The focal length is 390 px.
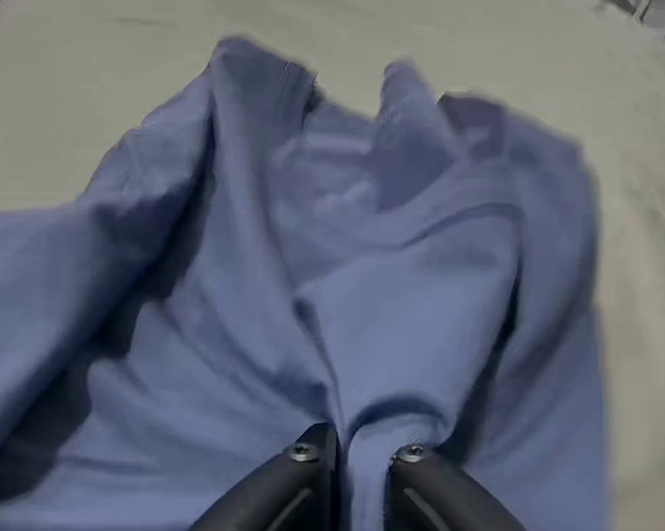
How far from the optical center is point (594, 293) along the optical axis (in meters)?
0.155

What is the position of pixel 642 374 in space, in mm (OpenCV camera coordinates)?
(145, 53, 139)

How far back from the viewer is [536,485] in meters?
0.100

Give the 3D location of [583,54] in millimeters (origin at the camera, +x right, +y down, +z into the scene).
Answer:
(273, -234, 324)

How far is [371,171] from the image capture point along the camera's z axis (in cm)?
15.6

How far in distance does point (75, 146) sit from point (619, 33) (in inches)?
28.86

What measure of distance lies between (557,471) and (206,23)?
1.061ft

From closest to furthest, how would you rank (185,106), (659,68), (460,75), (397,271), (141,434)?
(141,434) < (397,271) < (185,106) < (460,75) < (659,68)

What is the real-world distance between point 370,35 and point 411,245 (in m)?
0.197

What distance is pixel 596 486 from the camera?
0.325 feet

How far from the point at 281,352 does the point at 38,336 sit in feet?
0.258

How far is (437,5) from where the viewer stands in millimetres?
308

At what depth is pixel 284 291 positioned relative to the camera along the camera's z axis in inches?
4.81

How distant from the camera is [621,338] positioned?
0.483ft

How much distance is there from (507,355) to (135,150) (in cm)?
15.7

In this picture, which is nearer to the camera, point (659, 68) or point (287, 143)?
point (287, 143)

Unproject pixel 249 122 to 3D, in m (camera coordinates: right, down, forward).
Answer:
(-0.036, -0.061, 0.157)

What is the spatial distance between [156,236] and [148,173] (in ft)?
0.082

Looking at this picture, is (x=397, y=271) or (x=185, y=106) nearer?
(x=397, y=271)

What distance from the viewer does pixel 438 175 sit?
0.482 ft

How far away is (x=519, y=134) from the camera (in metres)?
0.175

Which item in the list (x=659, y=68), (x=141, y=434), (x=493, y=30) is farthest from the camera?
(x=659, y=68)

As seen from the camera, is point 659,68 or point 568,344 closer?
point 568,344
